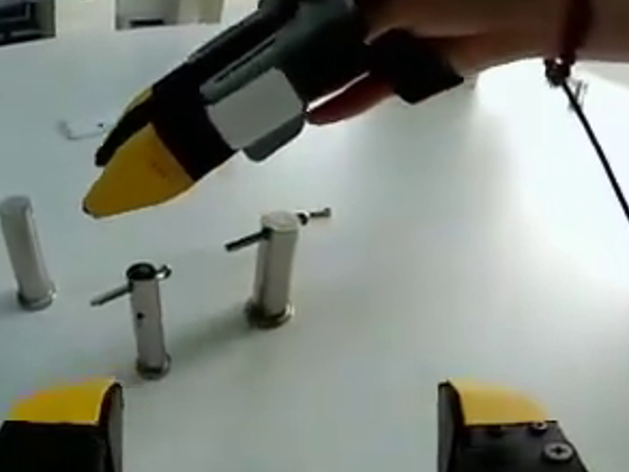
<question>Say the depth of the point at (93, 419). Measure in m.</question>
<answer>0.086 metres</answer>
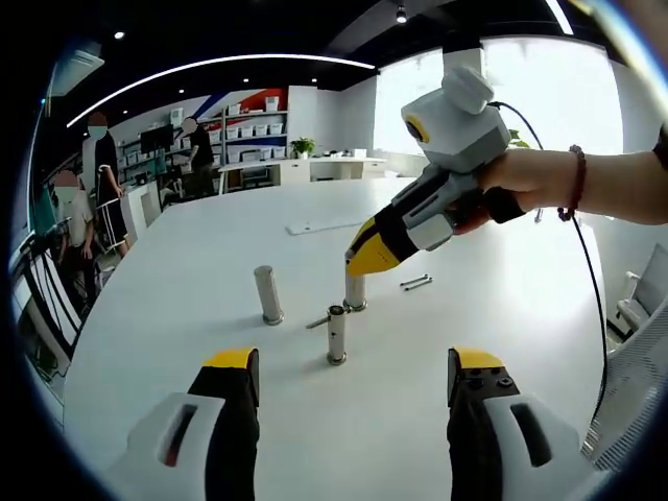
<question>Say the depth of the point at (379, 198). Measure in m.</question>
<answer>0.760 metres</answer>
